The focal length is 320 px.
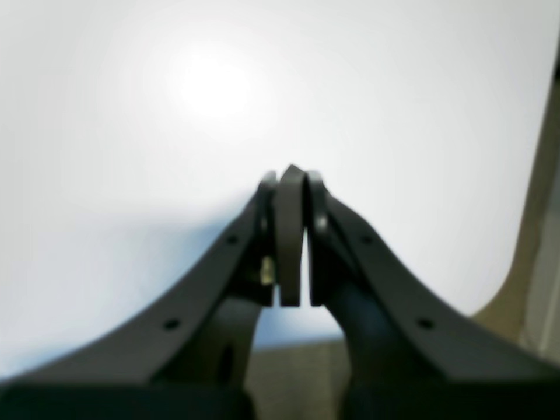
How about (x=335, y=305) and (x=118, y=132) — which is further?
(x=118, y=132)

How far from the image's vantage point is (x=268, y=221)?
98mm

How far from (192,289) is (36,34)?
0.14 meters

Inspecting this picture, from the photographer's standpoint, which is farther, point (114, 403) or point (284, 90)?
point (284, 90)

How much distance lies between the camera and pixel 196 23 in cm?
14.9

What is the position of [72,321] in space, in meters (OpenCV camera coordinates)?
(-0.105, 0.056, 0.169)

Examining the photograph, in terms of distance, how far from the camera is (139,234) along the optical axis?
167mm

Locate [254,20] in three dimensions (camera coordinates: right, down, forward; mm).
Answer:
(-12, -92, 156)

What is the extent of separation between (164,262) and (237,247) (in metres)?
0.11

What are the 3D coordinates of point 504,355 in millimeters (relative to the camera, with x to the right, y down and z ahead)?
(37, 24, 50)

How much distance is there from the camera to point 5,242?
0.495ft

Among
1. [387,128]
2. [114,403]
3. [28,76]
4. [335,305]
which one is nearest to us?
[114,403]

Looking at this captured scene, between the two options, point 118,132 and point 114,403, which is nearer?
point 114,403

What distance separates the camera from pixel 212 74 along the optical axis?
157mm

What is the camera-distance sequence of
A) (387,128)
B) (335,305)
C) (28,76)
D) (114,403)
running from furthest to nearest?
(387,128) → (28,76) → (335,305) → (114,403)

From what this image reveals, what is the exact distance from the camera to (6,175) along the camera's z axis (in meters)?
0.15

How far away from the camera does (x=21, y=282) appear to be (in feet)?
0.52

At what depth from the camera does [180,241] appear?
0.571 feet

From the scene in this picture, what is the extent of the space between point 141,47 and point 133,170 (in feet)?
0.18

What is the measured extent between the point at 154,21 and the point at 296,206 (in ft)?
0.37

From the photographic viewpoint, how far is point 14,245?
0.499 ft

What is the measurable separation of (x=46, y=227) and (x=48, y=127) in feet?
0.15

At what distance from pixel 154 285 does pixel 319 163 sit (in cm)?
11.3
